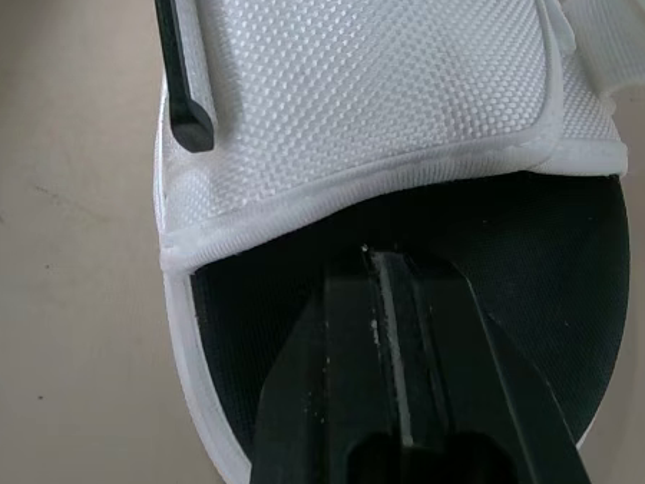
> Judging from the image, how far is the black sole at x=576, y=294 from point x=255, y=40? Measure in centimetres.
7.8 centimetres
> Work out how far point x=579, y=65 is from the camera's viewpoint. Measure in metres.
0.115 metres
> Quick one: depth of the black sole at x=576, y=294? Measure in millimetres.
110 millimetres
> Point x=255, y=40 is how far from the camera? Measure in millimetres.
85 millimetres
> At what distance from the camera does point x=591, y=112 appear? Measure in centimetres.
11.3 centimetres
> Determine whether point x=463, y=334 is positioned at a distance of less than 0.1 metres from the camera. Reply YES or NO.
YES
